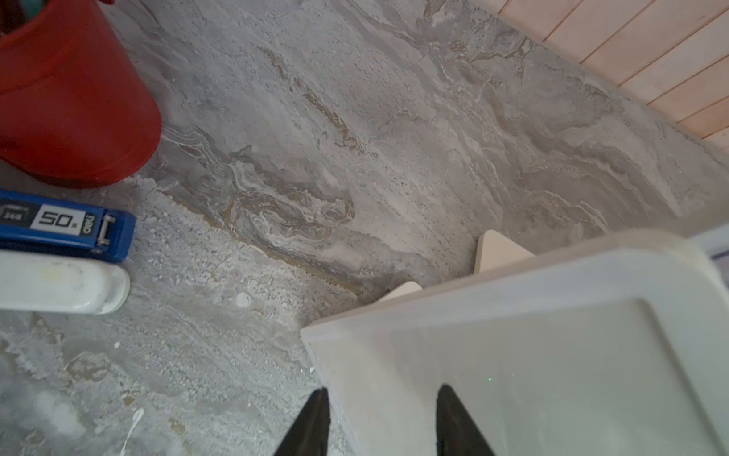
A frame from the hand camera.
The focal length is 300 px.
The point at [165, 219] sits 223 millimeters from the camera.
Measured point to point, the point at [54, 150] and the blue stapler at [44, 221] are 37 millimeters apart.
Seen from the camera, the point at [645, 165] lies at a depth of 382 millimeters.
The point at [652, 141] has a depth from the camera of 397 millimeters.
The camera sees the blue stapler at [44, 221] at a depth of 174 millimeters.
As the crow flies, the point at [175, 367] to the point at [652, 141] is 596 millimeters.
